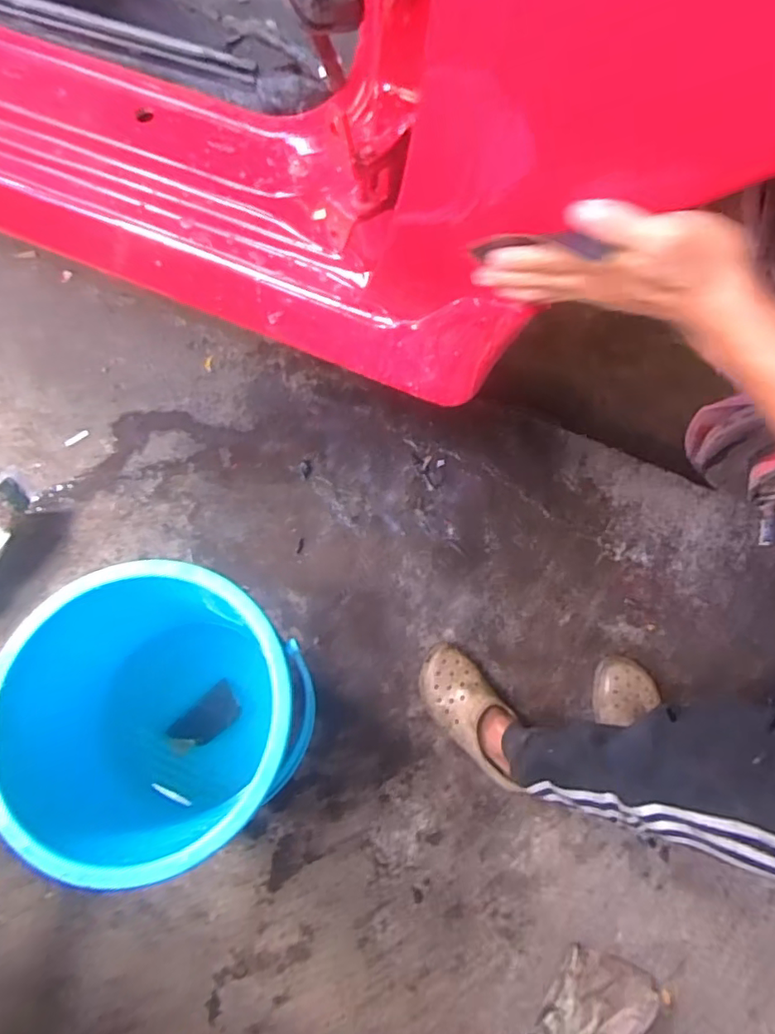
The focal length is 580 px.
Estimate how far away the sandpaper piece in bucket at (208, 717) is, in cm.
86.9
